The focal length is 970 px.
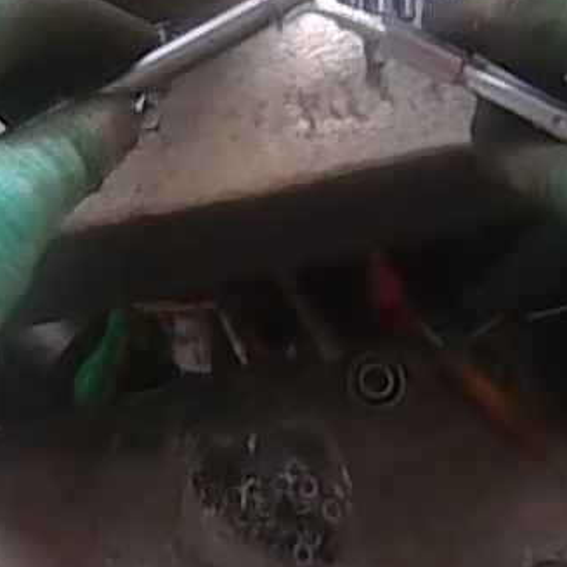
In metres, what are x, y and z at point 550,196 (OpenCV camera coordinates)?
(0.079, -0.027, 0.296)

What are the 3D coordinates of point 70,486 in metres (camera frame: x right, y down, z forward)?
(-0.169, 0.157, 0.777)

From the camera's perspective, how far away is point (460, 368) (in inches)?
32.75

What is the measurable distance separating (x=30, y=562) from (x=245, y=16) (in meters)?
0.582

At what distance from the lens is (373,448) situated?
2.651ft

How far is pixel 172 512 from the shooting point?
0.782 m

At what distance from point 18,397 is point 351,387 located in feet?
0.883

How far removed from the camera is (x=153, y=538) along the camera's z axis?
0.776m

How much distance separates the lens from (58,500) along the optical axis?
774 mm

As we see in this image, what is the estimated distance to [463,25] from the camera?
0.300 meters

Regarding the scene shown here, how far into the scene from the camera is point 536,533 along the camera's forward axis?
82.5 cm

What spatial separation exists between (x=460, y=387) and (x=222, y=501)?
219mm

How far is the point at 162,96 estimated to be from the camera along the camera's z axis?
15.59 inches

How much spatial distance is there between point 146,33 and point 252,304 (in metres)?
0.507

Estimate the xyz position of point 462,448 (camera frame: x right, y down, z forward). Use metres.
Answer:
(0.141, 0.129, 0.825)

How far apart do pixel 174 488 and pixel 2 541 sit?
13.7 cm

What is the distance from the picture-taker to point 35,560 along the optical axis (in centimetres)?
76.2
